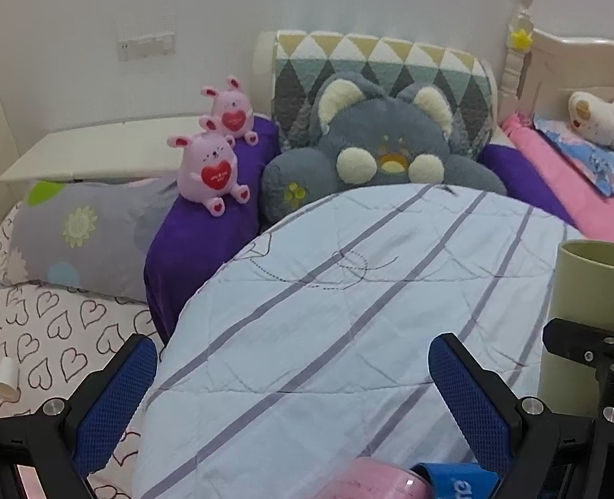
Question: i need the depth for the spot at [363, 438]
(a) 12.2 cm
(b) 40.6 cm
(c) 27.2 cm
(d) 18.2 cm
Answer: d

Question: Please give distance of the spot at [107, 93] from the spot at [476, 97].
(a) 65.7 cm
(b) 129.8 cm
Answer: b

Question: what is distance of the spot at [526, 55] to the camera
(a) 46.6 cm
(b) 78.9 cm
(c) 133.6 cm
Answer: b

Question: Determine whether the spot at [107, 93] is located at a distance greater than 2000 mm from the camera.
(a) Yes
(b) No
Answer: b

